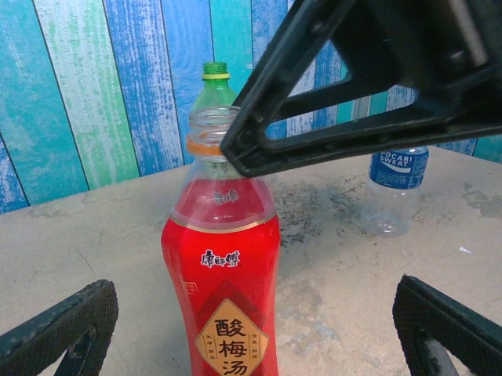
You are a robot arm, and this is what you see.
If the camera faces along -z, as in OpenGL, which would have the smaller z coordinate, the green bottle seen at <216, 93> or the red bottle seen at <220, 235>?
The green bottle
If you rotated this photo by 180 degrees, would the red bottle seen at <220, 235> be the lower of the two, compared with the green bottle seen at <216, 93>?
No
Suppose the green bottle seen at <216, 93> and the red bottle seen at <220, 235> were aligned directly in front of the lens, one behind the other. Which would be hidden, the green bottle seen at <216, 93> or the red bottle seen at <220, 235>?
The green bottle
